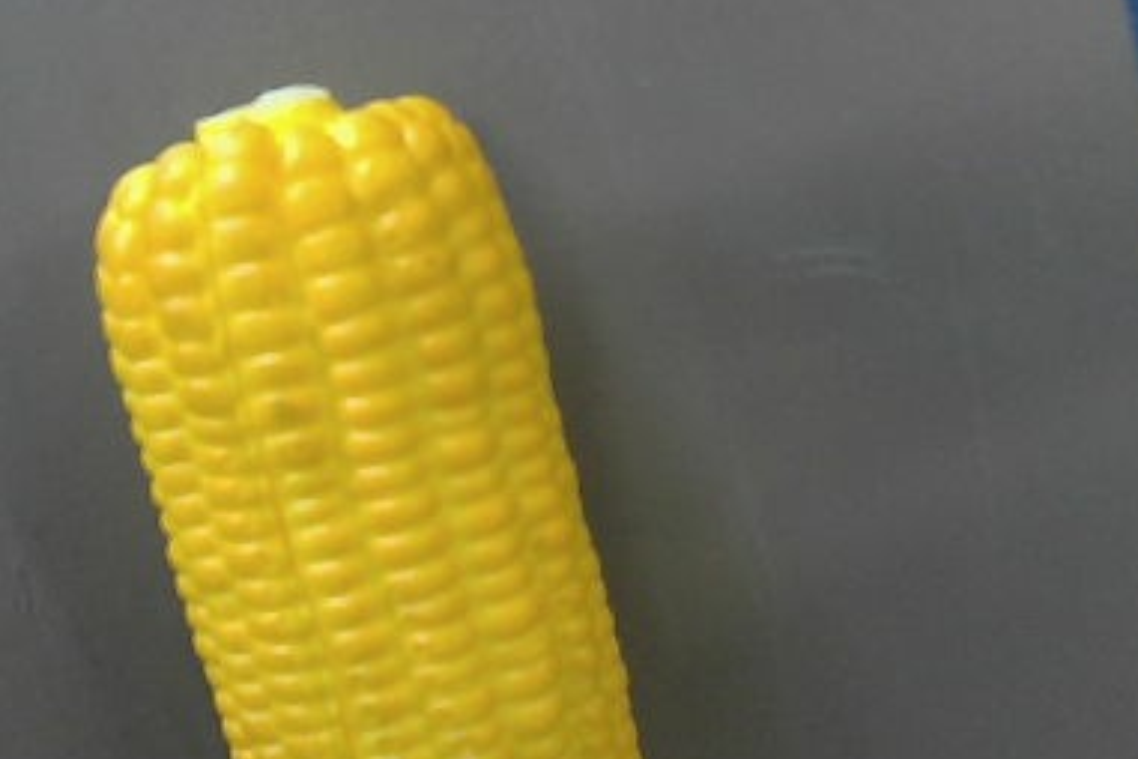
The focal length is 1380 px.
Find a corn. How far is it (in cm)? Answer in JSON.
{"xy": [318, 288], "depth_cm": 14.5}
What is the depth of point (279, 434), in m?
0.148
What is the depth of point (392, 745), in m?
0.154
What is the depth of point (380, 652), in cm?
15.2
